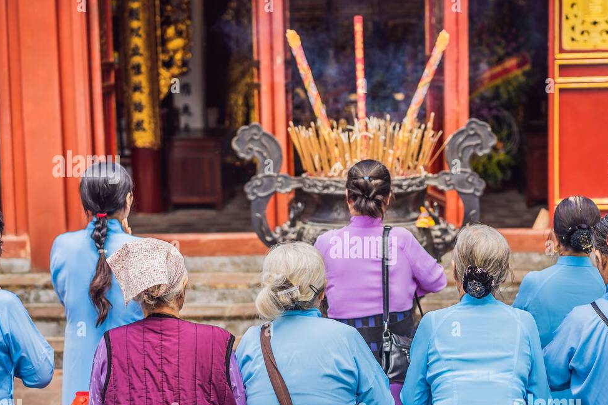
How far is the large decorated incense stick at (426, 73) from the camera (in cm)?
437.5
